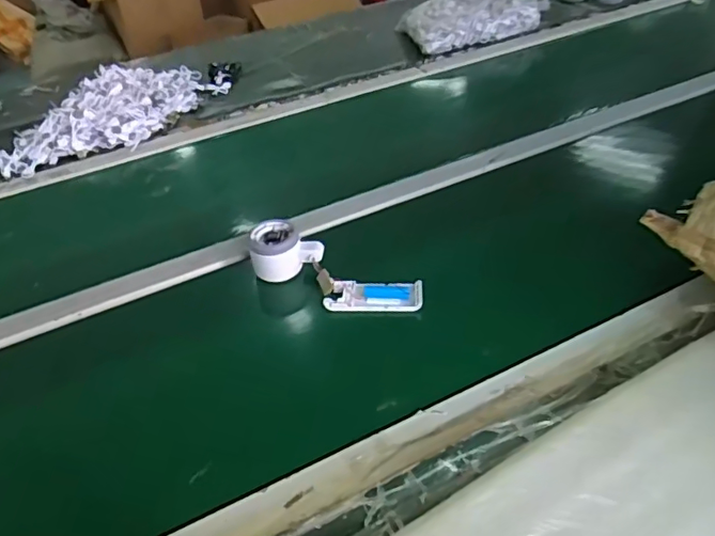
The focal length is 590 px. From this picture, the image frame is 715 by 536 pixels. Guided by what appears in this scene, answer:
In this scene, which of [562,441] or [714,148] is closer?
[562,441]

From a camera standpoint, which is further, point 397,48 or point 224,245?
point 397,48

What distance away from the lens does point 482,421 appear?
20.30 inches

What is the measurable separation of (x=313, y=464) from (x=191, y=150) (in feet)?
2.081

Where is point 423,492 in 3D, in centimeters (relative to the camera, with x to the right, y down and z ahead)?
(5.1, 17.6, 46.6)

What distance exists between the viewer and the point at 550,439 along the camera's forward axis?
1.616 ft

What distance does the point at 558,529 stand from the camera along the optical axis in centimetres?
43.7

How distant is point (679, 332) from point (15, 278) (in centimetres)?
74.5

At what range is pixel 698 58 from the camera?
1.439m

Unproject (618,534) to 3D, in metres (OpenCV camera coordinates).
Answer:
(0.186, 0.191, 0.433)

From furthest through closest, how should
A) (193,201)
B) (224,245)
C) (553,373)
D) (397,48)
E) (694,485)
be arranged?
1. (397,48)
2. (193,201)
3. (224,245)
4. (553,373)
5. (694,485)

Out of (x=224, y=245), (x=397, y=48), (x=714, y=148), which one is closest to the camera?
(x=224, y=245)

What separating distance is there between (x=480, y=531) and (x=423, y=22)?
1019mm

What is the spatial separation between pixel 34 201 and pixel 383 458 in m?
0.653

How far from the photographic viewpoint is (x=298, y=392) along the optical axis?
85.2 centimetres

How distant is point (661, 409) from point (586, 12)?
1.101m

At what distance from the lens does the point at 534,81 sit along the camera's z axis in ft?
4.306

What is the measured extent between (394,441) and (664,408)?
0.738 ft

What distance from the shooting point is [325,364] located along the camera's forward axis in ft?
2.825

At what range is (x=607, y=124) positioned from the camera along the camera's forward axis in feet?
3.076

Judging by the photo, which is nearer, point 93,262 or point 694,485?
point 694,485

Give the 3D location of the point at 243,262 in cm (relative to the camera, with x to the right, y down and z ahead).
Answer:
(-14.0, -0.7, 71.4)

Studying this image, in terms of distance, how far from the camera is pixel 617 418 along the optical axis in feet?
1.644
